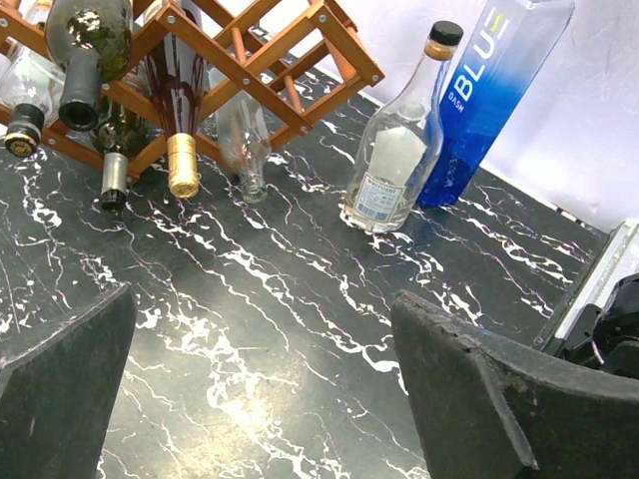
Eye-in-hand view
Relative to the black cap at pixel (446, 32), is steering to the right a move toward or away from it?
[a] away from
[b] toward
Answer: [b] toward
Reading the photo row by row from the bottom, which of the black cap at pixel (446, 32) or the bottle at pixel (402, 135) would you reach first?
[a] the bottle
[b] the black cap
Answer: [a] the bottle
